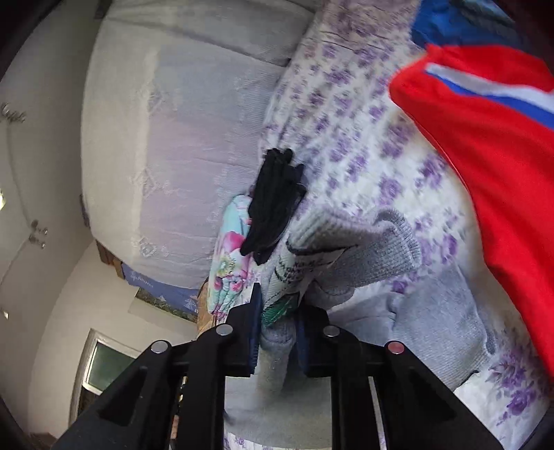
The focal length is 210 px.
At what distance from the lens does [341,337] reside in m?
0.075

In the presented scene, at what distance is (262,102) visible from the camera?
64.3 centimetres

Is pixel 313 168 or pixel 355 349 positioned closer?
pixel 355 349

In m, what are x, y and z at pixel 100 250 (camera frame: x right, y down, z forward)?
(-1.842, 0.143, 1.630)

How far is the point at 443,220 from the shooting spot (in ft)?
0.462

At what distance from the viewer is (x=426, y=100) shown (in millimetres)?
139

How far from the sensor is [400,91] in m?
0.175

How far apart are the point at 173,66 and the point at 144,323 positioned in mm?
2060

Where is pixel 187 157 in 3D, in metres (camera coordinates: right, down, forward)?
(-0.397, -0.344, 0.831)

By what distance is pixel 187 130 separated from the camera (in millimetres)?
744

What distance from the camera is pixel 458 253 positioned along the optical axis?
0.388 ft

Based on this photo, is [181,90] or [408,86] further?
[181,90]

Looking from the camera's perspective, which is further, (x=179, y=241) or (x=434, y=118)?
(x=179, y=241)

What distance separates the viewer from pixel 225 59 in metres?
0.517

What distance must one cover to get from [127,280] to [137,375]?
2280 millimetres

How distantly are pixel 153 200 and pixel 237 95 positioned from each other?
0.693 meters

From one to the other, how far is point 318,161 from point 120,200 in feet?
3.759
